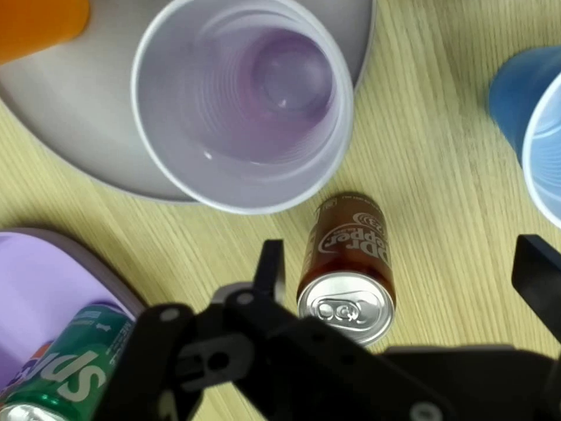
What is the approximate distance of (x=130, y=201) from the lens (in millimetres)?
350

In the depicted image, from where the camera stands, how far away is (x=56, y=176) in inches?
13.82

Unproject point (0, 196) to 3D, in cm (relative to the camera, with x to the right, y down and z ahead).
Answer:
(-22.5, -1.2, 36.8)

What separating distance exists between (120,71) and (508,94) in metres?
0.246

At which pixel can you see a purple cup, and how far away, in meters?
(246, 105), 0.268 meters

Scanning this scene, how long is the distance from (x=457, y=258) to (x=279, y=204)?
195 millimetres

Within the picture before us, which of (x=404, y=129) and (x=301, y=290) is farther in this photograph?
(x=404, y=129)

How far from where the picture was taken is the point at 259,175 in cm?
22.1

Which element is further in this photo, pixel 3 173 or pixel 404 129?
pixel 3 173

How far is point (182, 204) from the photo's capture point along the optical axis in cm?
34.4

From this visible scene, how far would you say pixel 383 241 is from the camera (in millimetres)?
265

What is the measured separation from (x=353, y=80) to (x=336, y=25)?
35mm

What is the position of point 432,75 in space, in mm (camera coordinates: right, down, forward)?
(99, -88, 271)

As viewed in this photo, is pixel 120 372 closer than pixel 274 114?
Yes

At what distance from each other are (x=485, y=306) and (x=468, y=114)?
0.163 m

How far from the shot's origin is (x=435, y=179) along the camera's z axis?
30.1cm

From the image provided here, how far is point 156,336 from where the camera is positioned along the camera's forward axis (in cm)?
10.3

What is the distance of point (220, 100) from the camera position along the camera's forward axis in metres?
0.232

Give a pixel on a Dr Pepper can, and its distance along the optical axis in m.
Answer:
(350, 240), 0.247 m
